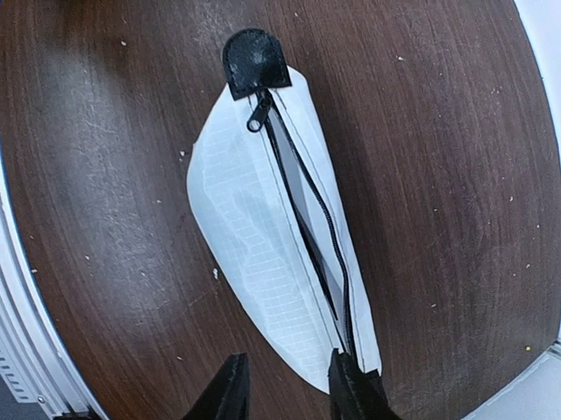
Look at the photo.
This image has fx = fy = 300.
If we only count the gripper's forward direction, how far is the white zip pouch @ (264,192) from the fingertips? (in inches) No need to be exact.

3 inches.

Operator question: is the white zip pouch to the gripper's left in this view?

Yes.

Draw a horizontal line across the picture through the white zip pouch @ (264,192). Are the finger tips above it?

No.

